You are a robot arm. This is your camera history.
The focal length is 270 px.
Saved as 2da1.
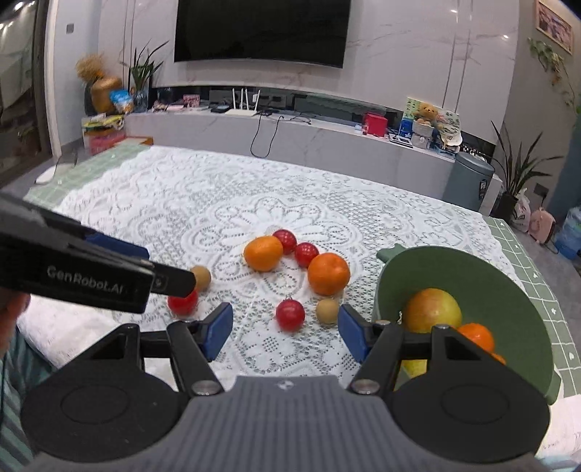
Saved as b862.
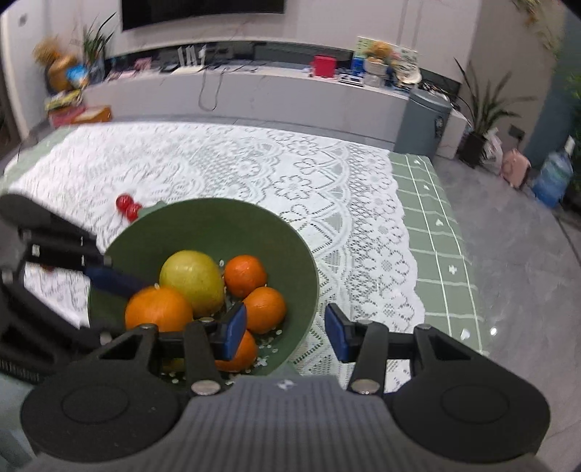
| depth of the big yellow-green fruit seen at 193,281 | 0.234 meters |
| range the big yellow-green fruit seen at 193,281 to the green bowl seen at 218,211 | 0.080 meters |
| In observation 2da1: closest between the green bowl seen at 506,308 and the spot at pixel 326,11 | the green bowl seen at 506,308 |
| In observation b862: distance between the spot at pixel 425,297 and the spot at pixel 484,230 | 1.111 meters |
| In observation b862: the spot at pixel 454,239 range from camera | 0.375 meters |
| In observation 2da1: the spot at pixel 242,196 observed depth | 0.474 meters |
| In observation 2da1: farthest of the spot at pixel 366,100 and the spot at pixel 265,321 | the spot at pixel 366,100 |
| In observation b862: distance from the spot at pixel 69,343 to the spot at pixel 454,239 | 0.469 meters |
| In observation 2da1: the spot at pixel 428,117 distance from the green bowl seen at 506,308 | 1.635 meters |
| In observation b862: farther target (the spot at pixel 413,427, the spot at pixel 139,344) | the spot at pixel 139,344 |
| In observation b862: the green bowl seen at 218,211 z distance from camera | 0.273 meters |
